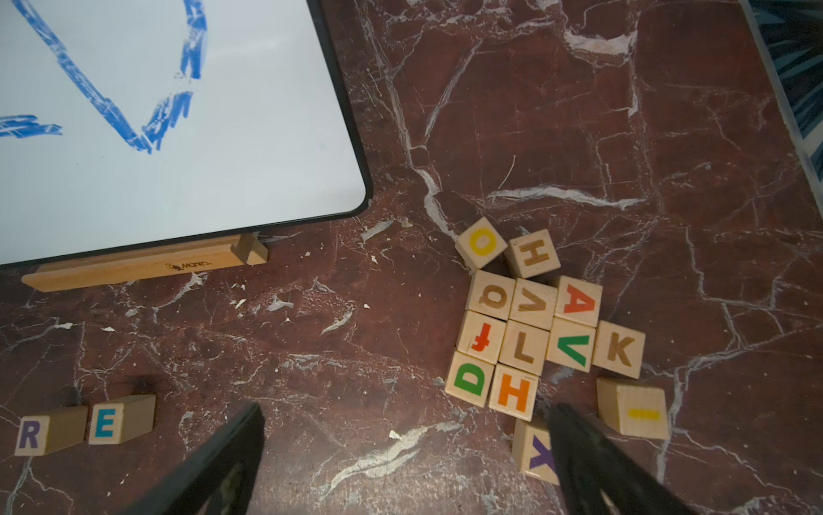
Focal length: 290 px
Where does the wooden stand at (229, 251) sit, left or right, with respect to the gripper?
I'd say left.
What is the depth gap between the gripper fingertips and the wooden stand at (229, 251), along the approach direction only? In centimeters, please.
Approximately 13.6 centimeters.
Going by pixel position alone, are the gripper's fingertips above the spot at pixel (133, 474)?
Yes.
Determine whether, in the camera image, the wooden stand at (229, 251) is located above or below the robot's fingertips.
In the camera image, the wooden stand at (229, 251) is above the robot's fingertips.
